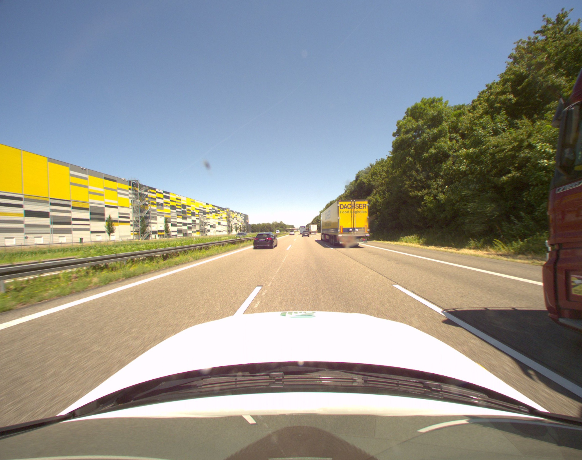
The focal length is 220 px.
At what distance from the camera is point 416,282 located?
6060mm

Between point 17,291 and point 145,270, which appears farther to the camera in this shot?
point 145,270

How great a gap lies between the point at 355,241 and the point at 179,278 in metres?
13.1

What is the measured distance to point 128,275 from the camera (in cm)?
775

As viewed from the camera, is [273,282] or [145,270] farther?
[145,270]

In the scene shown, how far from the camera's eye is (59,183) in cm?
7298

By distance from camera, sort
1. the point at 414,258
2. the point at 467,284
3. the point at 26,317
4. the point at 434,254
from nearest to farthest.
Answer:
1. the point at 26,317
2. the point at 467,284
3. the point at 414,258
4. the point at 434,254

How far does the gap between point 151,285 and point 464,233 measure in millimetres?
21508

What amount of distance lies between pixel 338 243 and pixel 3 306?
18115mm

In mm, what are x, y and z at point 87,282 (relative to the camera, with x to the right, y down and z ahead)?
(-6055, 1553, 6354)

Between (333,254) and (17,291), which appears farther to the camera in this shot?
(333,254)

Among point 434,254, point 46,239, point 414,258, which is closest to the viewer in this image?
point 414,258

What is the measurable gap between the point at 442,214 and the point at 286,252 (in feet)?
48.8

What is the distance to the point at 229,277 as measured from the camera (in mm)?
7312

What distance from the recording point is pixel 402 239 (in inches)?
985

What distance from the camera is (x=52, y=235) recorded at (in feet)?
230

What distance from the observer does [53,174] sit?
7128 cm

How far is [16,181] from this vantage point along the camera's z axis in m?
61.8

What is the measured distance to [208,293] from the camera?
18.2ft

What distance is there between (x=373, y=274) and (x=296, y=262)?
4272 mm

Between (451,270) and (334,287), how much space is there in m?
5.07

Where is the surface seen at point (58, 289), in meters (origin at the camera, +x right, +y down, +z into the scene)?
(-6.16, 1.57, 5.67)

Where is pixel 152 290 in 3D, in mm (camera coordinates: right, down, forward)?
(-3827, 1639, 5848)
